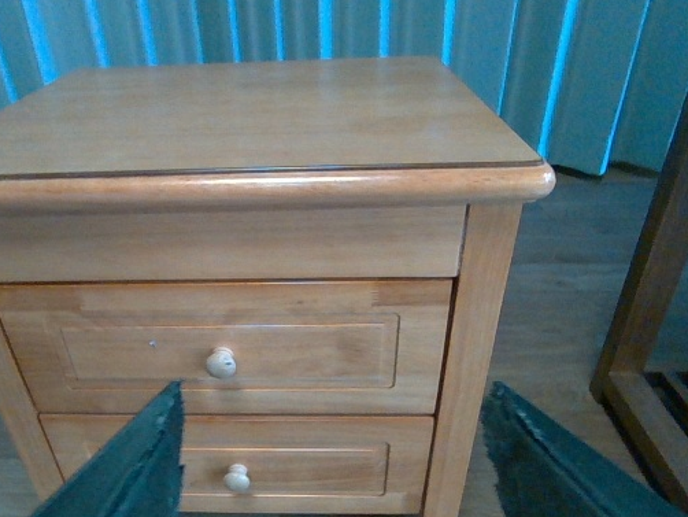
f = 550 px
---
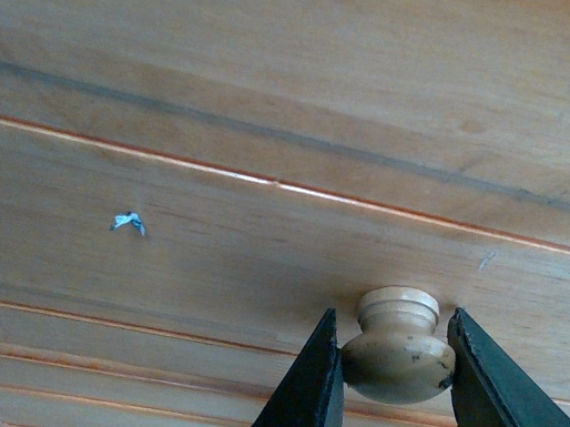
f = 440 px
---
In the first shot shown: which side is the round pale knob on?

left

